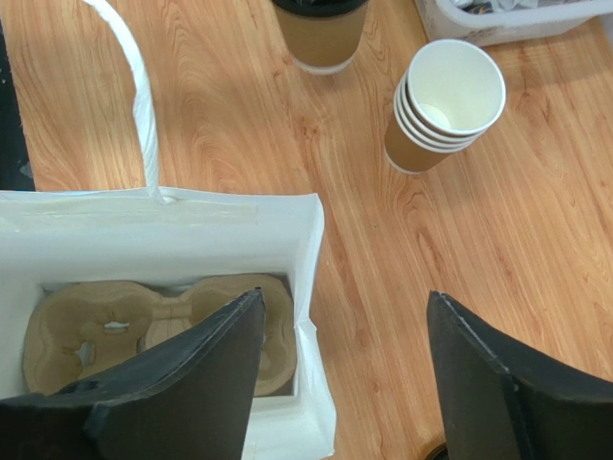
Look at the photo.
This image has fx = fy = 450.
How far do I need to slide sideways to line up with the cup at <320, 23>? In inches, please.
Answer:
left by 0.8 in
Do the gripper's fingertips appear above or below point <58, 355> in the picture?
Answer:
above
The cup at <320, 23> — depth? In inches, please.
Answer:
approx. 12.6 in
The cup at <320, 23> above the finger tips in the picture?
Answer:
yes
